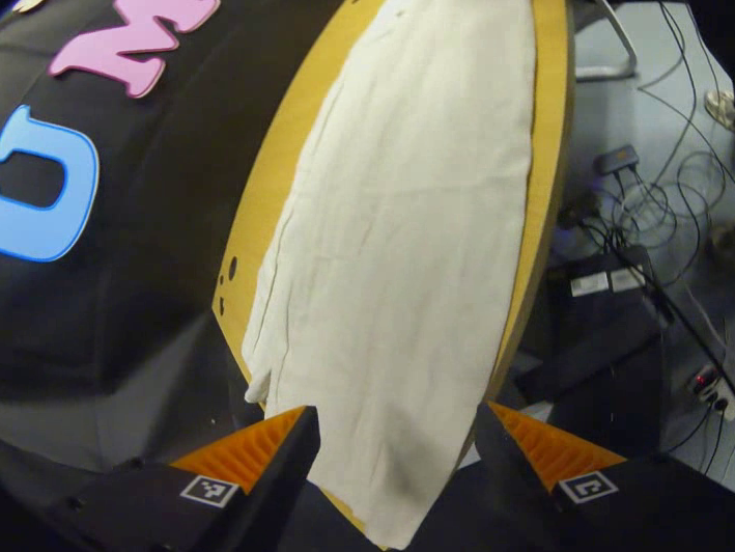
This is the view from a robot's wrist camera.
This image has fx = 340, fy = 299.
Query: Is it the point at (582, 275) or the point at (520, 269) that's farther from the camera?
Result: point at (582, 275)
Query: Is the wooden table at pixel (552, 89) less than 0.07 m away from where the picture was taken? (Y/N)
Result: N.
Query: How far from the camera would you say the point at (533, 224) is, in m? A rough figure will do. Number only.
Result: 0.17
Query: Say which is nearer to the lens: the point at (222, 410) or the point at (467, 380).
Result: point at (467, 380)
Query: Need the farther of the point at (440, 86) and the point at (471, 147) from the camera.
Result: point at (440, 86)
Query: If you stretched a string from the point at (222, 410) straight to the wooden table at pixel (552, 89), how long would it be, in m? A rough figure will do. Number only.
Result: 0.91
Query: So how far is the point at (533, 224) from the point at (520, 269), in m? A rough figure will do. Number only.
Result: 0.03
